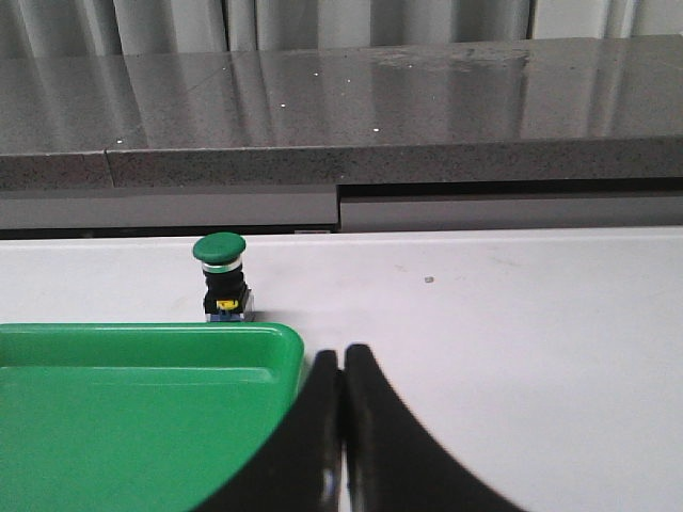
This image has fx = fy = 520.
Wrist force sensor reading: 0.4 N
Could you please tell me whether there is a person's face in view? No, there isn't.
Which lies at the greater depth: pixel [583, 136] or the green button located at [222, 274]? pixel [583, 136]
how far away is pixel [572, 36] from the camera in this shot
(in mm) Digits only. 1027
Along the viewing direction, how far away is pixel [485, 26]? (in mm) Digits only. 1038
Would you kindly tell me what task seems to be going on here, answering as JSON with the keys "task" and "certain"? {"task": "possibly reaching toward the items on the white surface", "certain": false}
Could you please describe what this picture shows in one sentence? A dark gripper reaches in from the bottom edge over a white surface, near a green tray and a small black object with a round green top, with a dark stone-like slab behind them.
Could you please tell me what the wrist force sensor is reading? The wrist force sensor is reading 0.4 N.
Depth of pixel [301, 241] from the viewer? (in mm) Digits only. 540
